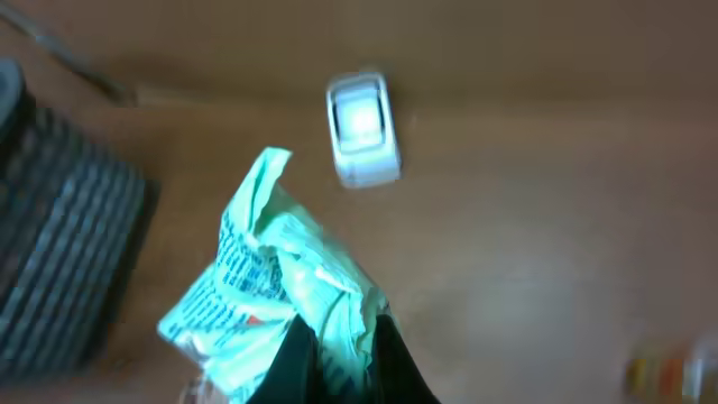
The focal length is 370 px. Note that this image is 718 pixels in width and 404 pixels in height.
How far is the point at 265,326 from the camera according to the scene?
0.10 m

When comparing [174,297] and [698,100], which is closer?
[698,100]

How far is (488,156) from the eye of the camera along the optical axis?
0.49 metres

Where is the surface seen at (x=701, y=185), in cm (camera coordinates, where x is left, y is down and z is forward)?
(-38.3, -1.6, 40.0)

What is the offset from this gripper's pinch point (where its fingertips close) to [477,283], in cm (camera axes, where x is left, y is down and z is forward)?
(-14.9, 6.7, 35.1)

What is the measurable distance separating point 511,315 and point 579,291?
0.08 m

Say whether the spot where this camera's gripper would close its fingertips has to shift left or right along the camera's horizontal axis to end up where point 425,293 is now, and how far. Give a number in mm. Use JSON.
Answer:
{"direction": "right", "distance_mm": 89}

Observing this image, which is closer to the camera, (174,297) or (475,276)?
(475,276)

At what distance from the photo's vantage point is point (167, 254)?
24.54 inches

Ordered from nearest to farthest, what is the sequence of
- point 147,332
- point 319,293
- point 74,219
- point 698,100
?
point 319,293 → point 698,100 → point 74,219 → point 147,332

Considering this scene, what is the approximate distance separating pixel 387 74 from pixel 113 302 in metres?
0.58

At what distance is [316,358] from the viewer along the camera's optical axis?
0.229ft

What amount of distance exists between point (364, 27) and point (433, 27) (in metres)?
0.09

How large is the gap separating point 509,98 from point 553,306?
28.0 centimetres

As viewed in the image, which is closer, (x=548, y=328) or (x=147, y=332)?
(x=548, y=328)

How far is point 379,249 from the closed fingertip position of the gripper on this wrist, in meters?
0.41

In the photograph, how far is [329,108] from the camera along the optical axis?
0.51 meters

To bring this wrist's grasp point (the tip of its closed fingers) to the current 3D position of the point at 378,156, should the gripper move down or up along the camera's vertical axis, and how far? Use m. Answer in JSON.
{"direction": "up", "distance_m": 0.094}

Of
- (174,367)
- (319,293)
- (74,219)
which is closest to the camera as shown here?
(319,293)

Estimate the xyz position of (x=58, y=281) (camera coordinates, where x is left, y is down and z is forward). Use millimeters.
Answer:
(406, 110, 493)

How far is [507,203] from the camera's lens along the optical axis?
463 millimetres

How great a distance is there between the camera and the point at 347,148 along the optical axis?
507mm

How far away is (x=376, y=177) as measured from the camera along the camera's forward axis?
1.725ft

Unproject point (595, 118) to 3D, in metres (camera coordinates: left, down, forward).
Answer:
(-0.305, -0.104, 0.460)

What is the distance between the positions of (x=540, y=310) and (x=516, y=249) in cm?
7.3

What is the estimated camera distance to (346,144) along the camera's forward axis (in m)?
0.51

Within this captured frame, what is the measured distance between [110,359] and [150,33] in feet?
1.80
